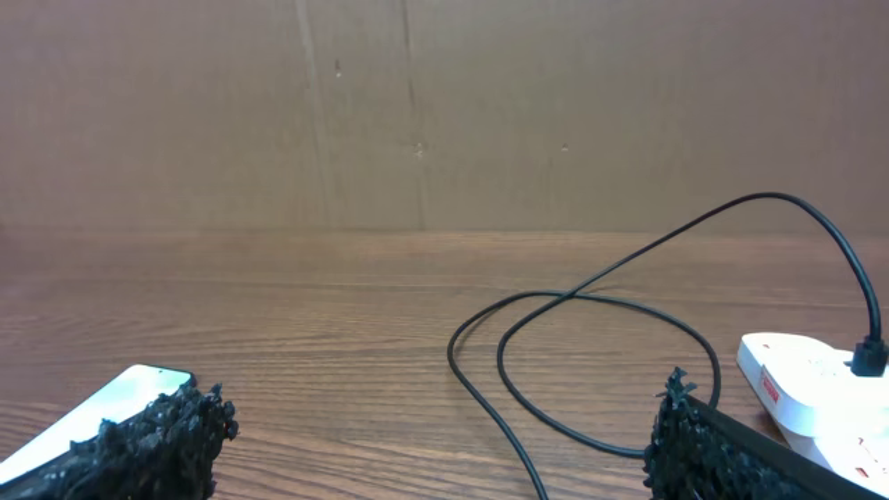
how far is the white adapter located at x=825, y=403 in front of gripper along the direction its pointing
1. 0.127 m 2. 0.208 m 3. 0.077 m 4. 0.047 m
1.
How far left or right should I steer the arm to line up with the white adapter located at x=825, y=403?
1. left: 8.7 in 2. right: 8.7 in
2.
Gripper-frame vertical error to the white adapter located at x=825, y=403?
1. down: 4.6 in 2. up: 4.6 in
1.
